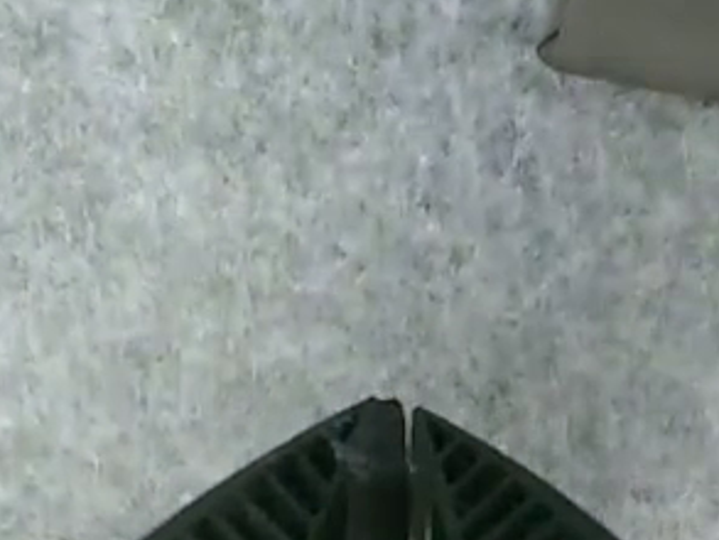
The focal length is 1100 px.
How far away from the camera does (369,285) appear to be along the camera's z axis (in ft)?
0.736

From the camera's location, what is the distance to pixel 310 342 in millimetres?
232

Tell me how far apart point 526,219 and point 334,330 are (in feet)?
0.152

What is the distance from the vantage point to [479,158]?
0.210 metres

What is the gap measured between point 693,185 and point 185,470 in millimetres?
125

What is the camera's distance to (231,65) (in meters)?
0.208

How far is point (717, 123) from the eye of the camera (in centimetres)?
20.1

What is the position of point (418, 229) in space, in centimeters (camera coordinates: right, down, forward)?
(1.2, -0.8, 21.8)

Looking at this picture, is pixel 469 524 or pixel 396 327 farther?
pixel 396 327

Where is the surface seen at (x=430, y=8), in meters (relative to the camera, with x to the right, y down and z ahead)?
(0.013, -0.047, 0.198)

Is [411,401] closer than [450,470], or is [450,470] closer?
[450,470]

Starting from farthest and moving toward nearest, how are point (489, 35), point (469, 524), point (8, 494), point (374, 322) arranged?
point (8, 494)
point (374, 322)
point (489, 35)
point (469, 524)

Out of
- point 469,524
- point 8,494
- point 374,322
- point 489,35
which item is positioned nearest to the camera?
point 469,524

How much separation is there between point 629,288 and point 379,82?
6.5 centimetres

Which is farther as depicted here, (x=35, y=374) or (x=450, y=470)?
(x=35, y=374)

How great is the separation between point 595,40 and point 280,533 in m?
0.121

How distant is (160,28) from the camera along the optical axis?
0.677ft

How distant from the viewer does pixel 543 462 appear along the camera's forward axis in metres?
0.239

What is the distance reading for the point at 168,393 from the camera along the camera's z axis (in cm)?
24.1

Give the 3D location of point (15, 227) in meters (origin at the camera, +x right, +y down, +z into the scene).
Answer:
(-0.068, -0.009, 0.229)

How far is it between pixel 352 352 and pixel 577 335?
0.047m

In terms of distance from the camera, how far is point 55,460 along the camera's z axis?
25.3 cm

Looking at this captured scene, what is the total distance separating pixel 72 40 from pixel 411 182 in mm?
67
